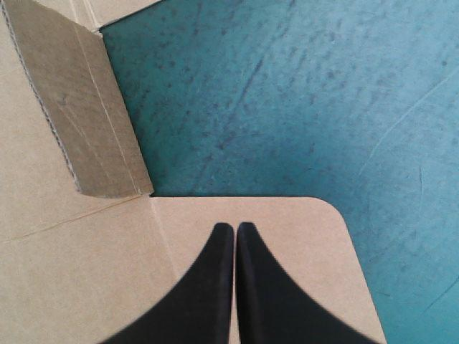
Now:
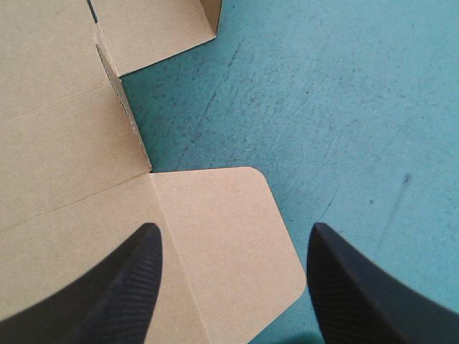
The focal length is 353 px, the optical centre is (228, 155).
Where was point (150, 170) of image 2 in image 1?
[150, 193]
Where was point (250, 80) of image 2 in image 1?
[330, 36]
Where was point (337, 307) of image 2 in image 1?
on the gripper
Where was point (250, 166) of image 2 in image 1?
[318, 197]
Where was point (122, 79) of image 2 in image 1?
[104, 33]
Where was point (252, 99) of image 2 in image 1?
[330, 73]
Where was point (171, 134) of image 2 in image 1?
[184, 132]
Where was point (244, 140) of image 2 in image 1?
[311, 150]
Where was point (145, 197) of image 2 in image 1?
[145, 233]
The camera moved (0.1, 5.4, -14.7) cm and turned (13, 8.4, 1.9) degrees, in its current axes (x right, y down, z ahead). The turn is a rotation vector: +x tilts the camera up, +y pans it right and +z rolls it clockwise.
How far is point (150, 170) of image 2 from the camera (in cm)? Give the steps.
In image 1: (150, 193)
Lens distortion: small
With the camera's turn undone = (150, 193) rotated by (-13, -8.4, -1.9) degrees = (90, 285)
Shift in y = 285 - 170 = 115 px
Pixels from centre = 285 - 155 = 130 px
Depth = (focal length * move down - pixels from centre * move ahead) / shift = (353 * 5.4 - 130 * (-14.7)) / 115 = (1906.2 - (-1911)) / 115 = 3817.2 / 115 = 33.2 cm
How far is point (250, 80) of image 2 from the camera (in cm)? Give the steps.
In image 1: (330, 36)
Lens distortion: small
With the camera's turn undone = (330, 36) rotated by (-13, -8.4, -1.9) degrees = (270, 120)
Shift in y = 120 - 80 = 40 px
Pixels from centre = 120 - 155 = -35 px
Depth = (focal length * move down - pixels from centre * move ahead) / shift = (353 * 5.4 - (-35) * (-14.7)) / 40 = (1906.2 - 514.5) / 40 = 1391.7 / 40 = 34.8 cm
